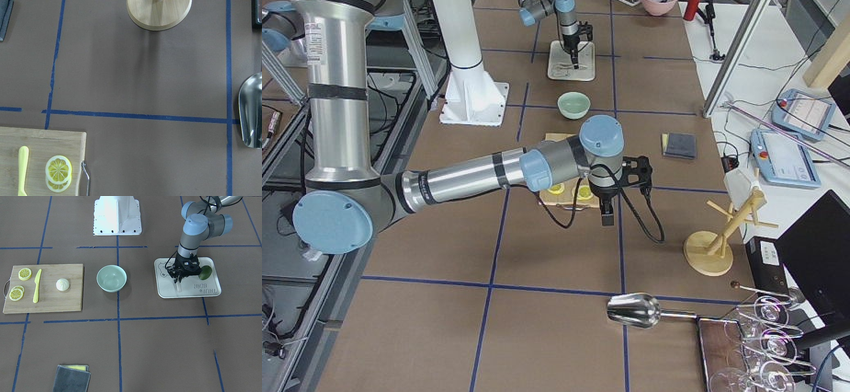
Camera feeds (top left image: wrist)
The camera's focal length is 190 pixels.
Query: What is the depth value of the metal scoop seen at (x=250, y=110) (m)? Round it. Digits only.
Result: 0.36
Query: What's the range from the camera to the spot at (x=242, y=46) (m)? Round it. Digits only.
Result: 0.41
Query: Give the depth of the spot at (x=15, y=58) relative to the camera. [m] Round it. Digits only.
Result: 0.49
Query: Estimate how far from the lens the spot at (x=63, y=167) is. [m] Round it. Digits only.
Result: 0.40
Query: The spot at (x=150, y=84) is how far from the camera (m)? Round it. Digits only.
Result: 0.42
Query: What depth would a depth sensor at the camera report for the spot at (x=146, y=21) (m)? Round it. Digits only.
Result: 0.44
